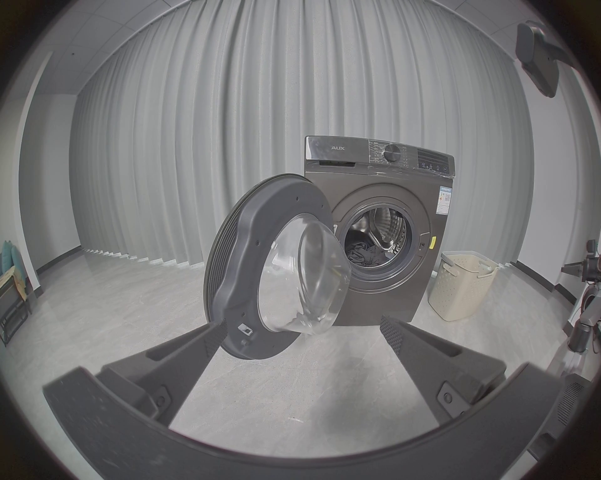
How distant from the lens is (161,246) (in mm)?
1249

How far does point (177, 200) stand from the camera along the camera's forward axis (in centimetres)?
107.3

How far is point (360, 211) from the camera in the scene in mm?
550

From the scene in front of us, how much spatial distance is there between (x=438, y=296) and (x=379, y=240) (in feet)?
1.702

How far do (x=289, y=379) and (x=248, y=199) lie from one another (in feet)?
2.148

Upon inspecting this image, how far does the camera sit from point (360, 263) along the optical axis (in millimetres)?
727

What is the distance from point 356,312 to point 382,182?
578 mm

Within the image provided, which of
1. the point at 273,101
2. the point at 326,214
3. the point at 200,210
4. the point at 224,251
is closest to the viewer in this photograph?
the point at 224,251

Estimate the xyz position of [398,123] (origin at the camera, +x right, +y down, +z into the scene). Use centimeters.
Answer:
(64.8, -76.6, 82.3)

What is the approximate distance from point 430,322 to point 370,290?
0.502m

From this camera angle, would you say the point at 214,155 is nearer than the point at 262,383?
No

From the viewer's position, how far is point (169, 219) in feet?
3.750

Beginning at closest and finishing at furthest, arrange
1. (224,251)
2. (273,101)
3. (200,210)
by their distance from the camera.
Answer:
(224,251) < (273,101) < (200,210)

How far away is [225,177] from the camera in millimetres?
1027

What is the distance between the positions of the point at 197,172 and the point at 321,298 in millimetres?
1214

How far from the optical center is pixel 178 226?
1.192 m

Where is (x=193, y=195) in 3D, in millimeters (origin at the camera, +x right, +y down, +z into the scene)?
(-825, -347, 1103)

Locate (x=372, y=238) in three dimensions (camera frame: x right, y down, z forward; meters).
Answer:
(0.410, -0.006, 0.878)

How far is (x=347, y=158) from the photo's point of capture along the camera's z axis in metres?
0.484

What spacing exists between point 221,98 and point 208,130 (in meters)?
0.247

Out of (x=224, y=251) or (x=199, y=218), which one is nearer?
(x=224, y=251)

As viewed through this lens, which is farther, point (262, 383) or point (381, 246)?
point (381, 246)

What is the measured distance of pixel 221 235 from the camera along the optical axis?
222 mm
